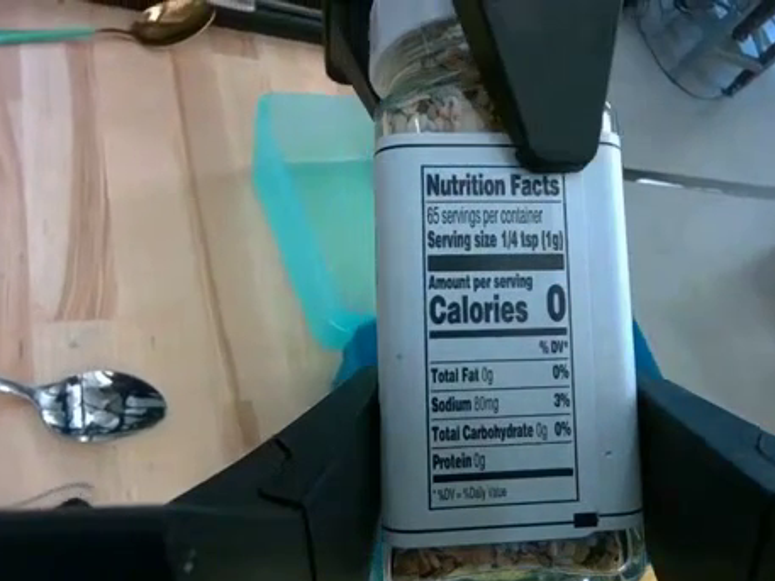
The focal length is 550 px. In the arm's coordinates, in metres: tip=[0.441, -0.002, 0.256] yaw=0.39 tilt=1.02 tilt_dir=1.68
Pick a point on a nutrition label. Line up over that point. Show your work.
Nutrition label: pixel (499, 341)
Where the gripper would land: (512, 396)
Error right in the image: about -0.014 m
Error up in the image: about -0.002 m
Image right, in the arm's axes = (cos(yaw), sin(yaw)) = (cos(0.39), sin(0.39)) = (0.925, 0.380)
Image up, in the arm's axes = (-sin(yaw), cos(yaw)) = (-0.380, 0.925)
Move = error right * image right + error up * image up = -0.014 * (0.925, 0.380) + (-0.002) * (-0.380, 0.925) = (-0.012, -0.007) m
Target = tip + move = (0.441, -0.002) + (-0.012, -0.007) = (0.429, -0.009) m
Length of the move = sqrt((-0.012)^2 + (-0.007)^2) = 0.014 m
Lined up before the move (within 0.02 m)? 0.014 < 0.02, so yes
